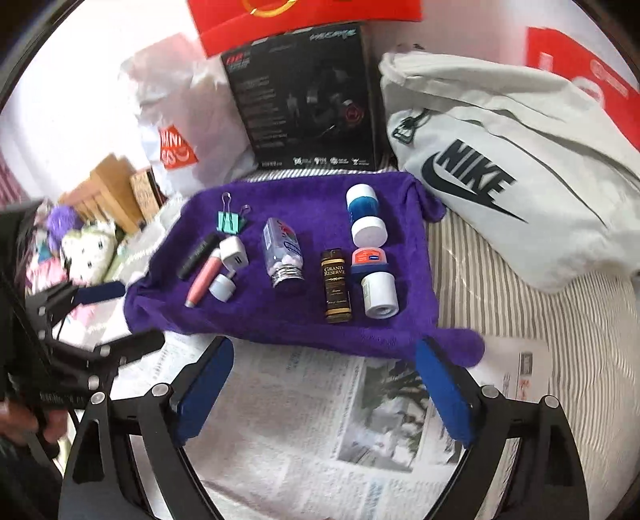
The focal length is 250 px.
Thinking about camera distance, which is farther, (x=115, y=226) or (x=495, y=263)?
(x=115, y=226)

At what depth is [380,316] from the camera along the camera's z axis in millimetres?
206

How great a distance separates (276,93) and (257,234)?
0.21 meters

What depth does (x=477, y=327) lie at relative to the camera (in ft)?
0.63

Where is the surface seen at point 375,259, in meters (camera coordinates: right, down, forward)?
(0.047, -0.012, 0.227)

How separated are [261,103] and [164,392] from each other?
38.2 cm

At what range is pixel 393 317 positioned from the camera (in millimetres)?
206

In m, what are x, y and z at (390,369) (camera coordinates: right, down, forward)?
(0.054, 0.080, 0.188)

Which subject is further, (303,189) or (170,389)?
(303,189)

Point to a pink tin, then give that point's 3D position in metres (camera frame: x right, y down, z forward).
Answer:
(369, 258), at (0.042, -0.013, 0.228)

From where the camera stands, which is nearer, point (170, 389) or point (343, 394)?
point (170, 389)

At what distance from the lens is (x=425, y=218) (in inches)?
10.81

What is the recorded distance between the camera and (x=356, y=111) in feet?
0.93

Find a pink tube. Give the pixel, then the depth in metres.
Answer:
[204,280], 0.265 metres

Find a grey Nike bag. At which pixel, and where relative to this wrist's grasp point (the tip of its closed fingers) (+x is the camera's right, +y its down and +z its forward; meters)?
(499, 159), offset (0.164, -0.143, 0.042)

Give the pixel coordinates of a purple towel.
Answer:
[279,320]

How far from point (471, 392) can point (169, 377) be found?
27.5cm

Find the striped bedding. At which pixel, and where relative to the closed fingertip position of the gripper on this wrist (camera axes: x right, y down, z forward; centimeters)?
(499,280), offset (18.4, -2.8, 8.3)

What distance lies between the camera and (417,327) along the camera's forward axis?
16.4 centimetres

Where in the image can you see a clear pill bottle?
(282, 251)

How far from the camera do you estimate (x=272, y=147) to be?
1.211ft

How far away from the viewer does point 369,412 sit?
0.17 meters

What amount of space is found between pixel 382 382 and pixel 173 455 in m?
0.17
